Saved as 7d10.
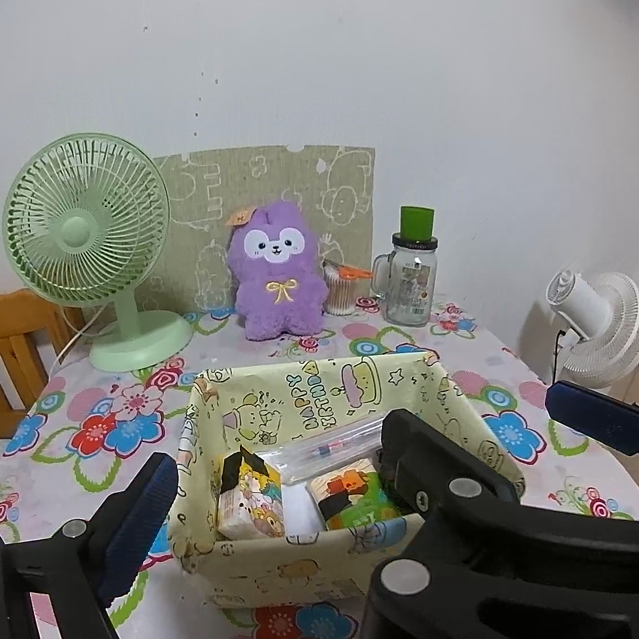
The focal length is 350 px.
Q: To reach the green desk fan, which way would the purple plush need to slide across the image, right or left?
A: left
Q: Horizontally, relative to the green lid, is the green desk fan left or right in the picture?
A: left
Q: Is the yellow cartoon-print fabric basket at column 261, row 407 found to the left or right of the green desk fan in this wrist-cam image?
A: right
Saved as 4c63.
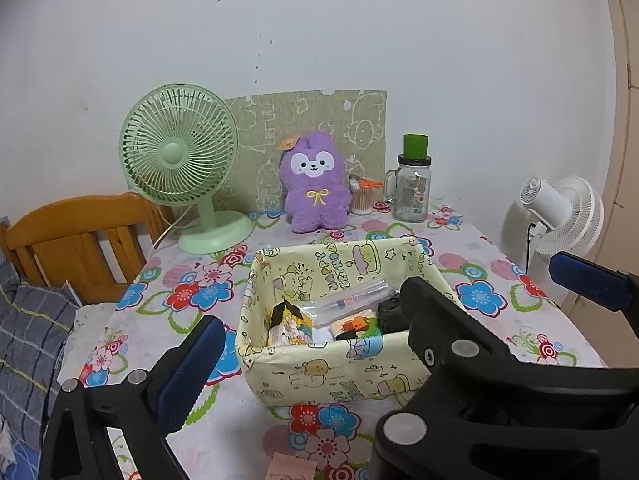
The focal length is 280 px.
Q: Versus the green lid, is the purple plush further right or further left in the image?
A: left
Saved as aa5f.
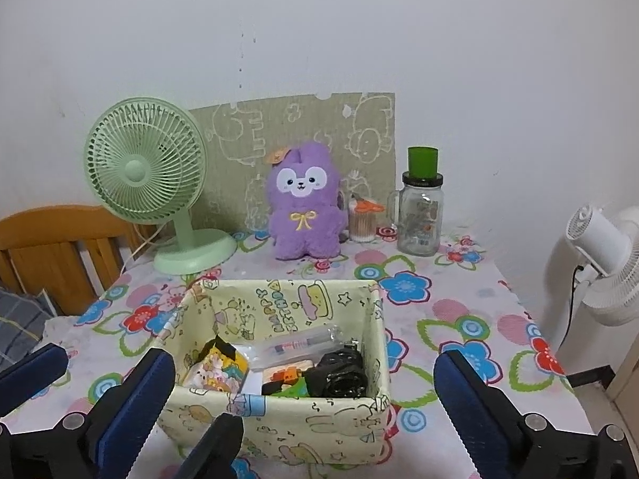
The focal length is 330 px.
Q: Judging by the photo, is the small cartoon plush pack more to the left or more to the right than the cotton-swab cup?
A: left
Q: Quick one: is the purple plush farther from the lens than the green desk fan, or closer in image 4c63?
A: farther
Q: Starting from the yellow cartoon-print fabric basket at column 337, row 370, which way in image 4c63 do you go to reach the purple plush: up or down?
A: up
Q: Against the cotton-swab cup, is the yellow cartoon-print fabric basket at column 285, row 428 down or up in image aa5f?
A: down
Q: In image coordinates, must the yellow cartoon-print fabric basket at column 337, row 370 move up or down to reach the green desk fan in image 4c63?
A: up
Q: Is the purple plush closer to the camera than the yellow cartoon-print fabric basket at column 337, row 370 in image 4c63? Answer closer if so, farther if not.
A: farther
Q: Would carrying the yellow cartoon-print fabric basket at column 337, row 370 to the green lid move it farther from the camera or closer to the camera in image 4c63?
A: farther
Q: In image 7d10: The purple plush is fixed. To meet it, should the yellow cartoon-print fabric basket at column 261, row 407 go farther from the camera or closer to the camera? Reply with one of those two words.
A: farther
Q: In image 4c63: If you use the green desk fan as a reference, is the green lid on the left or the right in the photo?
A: right
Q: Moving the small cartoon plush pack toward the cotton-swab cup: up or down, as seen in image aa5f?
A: up
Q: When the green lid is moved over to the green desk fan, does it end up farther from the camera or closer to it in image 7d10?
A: closer
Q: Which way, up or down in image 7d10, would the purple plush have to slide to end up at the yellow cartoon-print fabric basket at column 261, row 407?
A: down
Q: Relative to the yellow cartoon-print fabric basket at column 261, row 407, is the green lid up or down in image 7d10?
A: up
